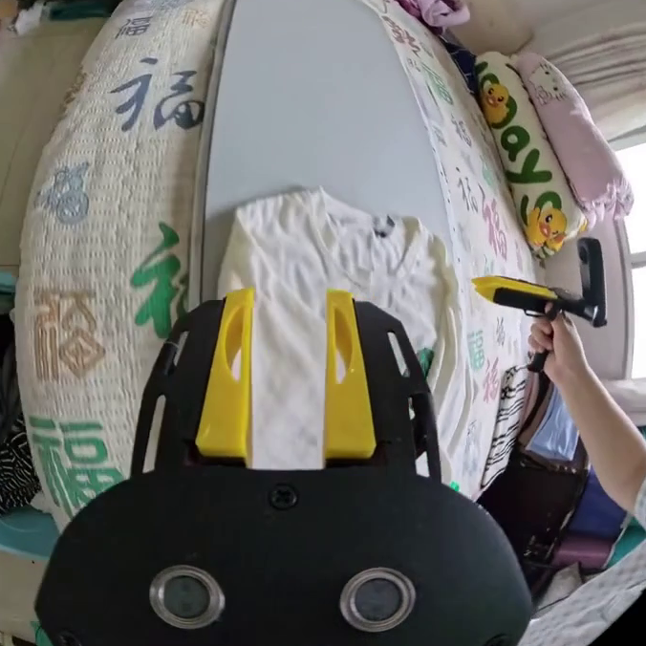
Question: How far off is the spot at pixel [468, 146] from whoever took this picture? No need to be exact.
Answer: about 68 cm

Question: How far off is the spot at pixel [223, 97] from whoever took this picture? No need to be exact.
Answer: about 22 cm

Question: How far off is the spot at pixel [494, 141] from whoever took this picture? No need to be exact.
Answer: about 93 cm

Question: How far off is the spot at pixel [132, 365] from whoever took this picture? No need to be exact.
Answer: about 20 cm

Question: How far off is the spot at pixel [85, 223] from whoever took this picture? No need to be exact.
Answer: about 17 cm

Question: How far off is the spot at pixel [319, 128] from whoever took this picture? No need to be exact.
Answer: about 30 cm

